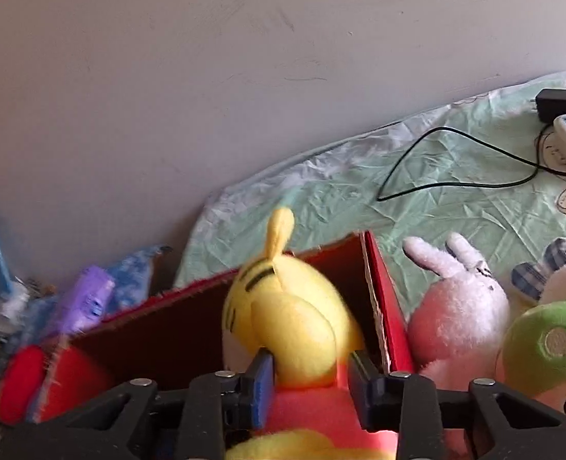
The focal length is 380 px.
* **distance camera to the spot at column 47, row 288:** 87.4 cm
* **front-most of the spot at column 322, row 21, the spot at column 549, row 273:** The spot at column 549, row 273
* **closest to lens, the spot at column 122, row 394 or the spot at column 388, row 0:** The spot at column 122, row 394
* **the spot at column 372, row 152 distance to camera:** 55.6 cm
